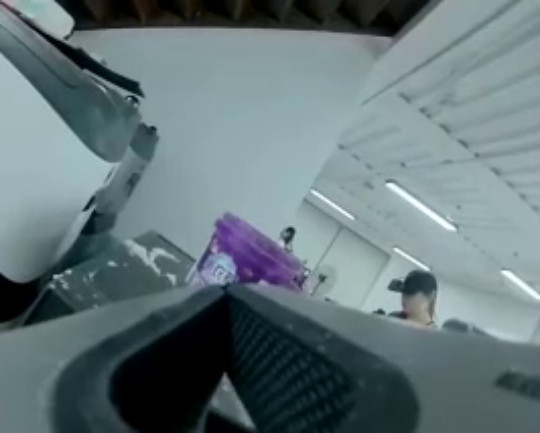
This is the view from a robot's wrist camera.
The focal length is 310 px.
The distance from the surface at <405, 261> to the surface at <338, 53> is 5.1 meters.
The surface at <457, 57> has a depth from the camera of 1.5 meters.
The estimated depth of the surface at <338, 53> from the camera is 1.8 meters.
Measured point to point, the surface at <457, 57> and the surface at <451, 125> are 1.1 meters apart.
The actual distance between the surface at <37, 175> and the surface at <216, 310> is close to 0.5 meters.
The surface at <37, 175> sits 0.4 meters from the camera.
